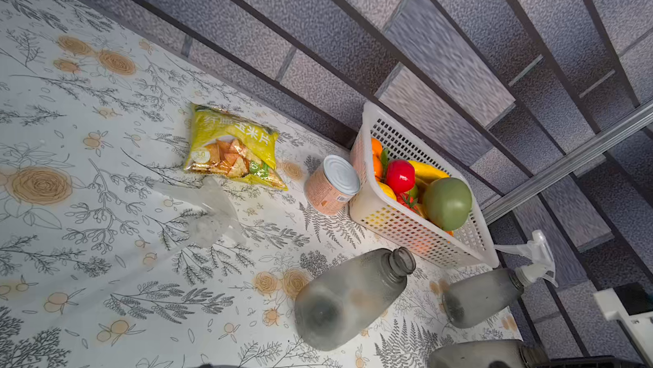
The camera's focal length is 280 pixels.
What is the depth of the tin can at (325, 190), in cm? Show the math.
True size ≈ 9.1 cm
Opposite edges: (312, 205), (350, 165)
Size in the image = sqrt((350 - 312)^2 + (205 - 165)^2) = 55 px
Distance from the camera = focal length * true size / size in the image = 280 * 9.1 / 55 = 46.3 cm
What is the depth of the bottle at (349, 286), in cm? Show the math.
True size ≈ 6.6 cm
Opposite edges: (336, 266), (373, 320)
Size in the image = sqrt((373 - 336)^2 + (320 - 266)^2) = 65 px
Distance from the camera = focal length * true size / size in the image = 280 * 6.6 / 65 = 28.4 cm
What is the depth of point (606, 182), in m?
0.711
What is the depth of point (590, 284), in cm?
67.1
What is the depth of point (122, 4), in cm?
42.2
